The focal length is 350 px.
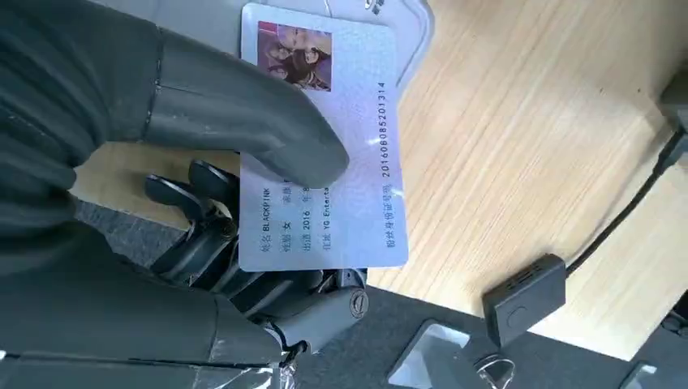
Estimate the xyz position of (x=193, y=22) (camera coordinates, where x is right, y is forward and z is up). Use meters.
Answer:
(-0.057, 0.131, 0.066)

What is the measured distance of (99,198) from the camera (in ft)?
0.475

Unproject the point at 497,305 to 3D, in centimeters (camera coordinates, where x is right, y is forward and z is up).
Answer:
(11.9, 27.1, -8.5)

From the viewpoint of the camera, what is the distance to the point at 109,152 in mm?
140

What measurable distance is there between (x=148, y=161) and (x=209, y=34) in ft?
0.192

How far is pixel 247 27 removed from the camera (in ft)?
0.438

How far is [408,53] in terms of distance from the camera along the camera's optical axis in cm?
16.8

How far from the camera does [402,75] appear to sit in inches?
6.70

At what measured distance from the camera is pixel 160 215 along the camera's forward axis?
15.9cm

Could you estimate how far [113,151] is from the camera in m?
0.140

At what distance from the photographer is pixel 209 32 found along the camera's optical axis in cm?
13.4
